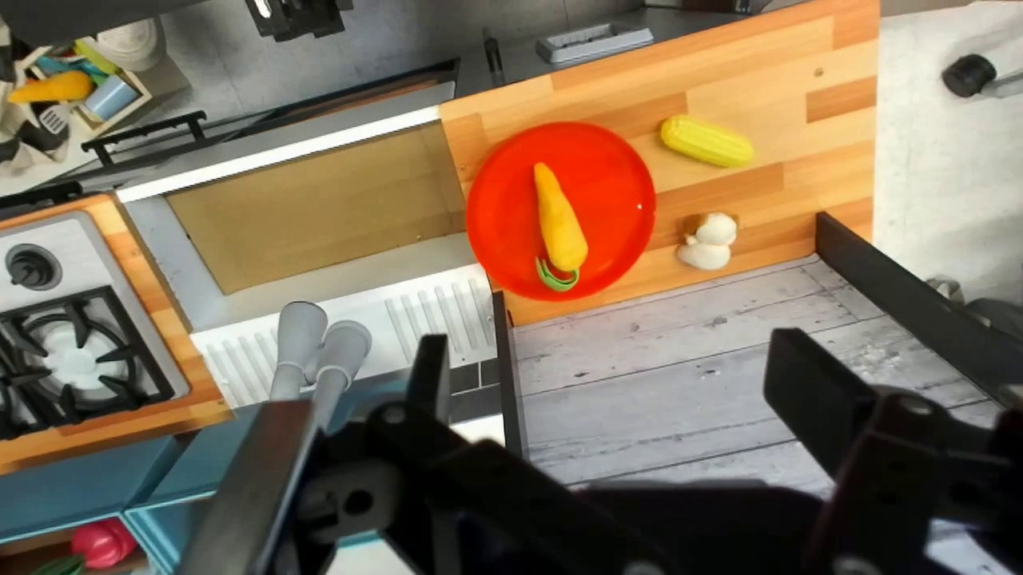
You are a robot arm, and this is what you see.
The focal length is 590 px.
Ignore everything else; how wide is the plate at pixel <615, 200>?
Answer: 180 mm
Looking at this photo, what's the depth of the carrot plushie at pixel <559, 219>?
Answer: 540 mm
